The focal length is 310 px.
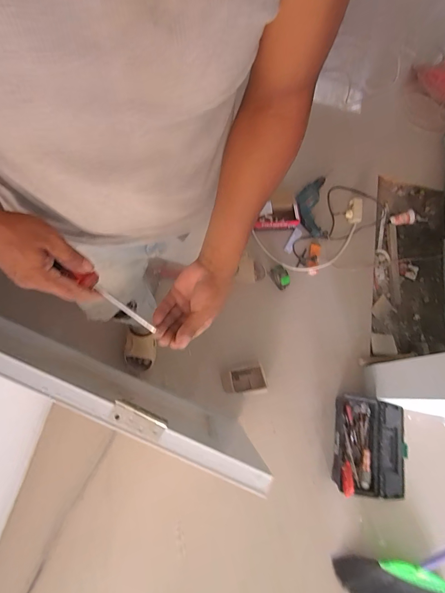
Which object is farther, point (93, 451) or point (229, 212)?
point (93, 451)

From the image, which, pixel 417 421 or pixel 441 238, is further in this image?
pixel 441 238

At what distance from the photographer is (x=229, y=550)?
1001 mm

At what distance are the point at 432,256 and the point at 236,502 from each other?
133.2 cm

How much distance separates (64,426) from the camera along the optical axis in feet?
3.455

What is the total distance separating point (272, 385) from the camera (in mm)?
1183

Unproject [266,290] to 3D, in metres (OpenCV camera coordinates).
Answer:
(0.188, -0.029, 1.301)

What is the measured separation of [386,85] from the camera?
179.5 cm

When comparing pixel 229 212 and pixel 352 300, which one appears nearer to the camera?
pixel 229 212

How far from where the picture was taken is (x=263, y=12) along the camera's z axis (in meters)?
0.193

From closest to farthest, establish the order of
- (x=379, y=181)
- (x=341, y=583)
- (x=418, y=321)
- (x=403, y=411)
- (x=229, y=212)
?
(x=229, y=212) → (x=341, y=583) → (x=403, y=411) → (x=418, y=321) → (x=379, y=181)

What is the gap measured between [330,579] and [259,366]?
655mm

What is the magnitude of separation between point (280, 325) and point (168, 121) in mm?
1084

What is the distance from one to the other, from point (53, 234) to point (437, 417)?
4.626ft

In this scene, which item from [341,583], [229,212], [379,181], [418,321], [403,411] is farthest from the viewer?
[379,181]

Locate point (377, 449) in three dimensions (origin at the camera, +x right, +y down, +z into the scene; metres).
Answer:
(0.516, 0.504, 1.051)

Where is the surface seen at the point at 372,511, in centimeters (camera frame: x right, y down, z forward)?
(51.3, 72.5, 108.3)

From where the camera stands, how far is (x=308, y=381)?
120.0cm

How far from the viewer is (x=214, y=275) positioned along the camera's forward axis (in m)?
0.437

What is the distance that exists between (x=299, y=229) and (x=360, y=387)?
69.5 cm

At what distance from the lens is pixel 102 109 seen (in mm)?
224

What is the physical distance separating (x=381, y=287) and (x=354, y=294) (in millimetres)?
158

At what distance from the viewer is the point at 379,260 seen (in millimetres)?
1406
